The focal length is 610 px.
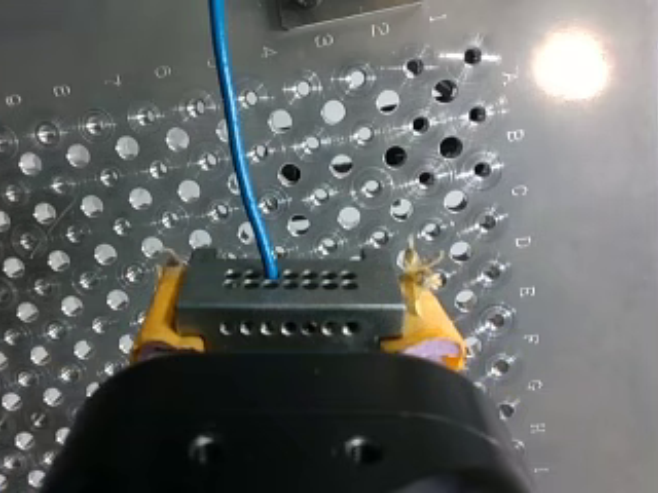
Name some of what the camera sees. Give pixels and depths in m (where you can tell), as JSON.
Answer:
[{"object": "blue cable", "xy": [235, 155]}, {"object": "connector", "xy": [290, 294], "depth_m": 0.114}, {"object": "desk", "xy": [9, 309], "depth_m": 0.254}]

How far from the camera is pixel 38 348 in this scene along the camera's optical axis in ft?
0.85

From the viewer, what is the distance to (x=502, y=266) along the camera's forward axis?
0.797 ft

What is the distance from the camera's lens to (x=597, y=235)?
0.782ft

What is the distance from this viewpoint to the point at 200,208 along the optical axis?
0.788ft

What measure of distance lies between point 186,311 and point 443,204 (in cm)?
14.6

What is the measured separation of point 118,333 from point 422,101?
15.5cm

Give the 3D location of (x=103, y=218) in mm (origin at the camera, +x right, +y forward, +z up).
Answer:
(-90, 242, 11)

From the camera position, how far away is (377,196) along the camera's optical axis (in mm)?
237

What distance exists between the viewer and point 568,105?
0.23 metres

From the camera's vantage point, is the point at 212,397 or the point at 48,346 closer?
the point at 212,397

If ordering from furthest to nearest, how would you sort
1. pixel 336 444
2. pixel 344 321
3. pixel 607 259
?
pixel 607 259
pixel 344 321
pixel 336 444

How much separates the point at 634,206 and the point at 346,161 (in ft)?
0.35

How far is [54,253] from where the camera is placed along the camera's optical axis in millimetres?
247

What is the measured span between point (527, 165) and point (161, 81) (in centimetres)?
13.9

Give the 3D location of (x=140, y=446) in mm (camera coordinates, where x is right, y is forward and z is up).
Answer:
(-22, 71, -24)

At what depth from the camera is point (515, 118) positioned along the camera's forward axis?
228mm

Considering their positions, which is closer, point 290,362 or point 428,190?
point 290,362
